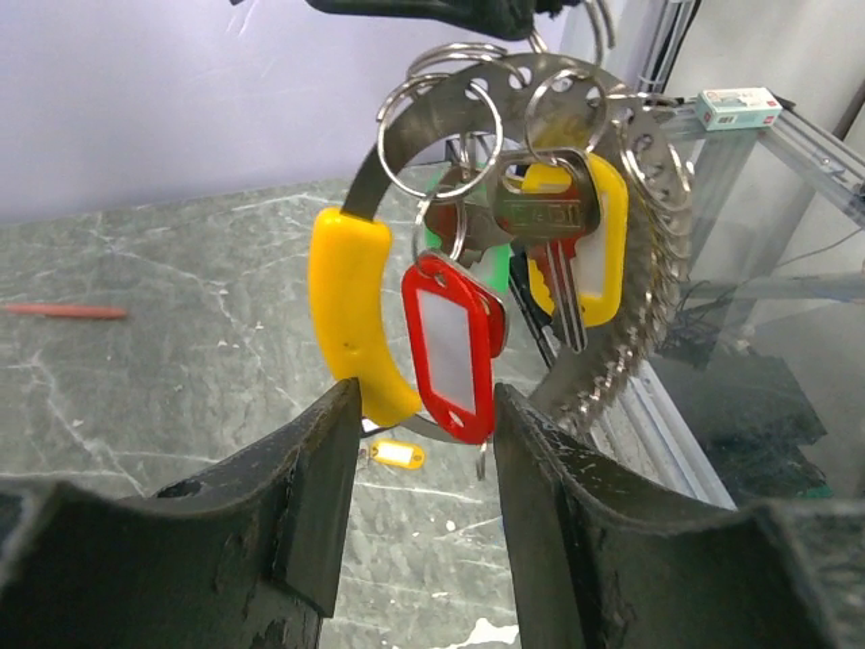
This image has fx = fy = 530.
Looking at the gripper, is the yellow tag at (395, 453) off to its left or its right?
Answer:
Left.
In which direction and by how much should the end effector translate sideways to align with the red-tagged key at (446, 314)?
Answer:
Right by 0.2 cm.
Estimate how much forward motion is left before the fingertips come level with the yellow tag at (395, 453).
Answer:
Approx. 13.4 cm.
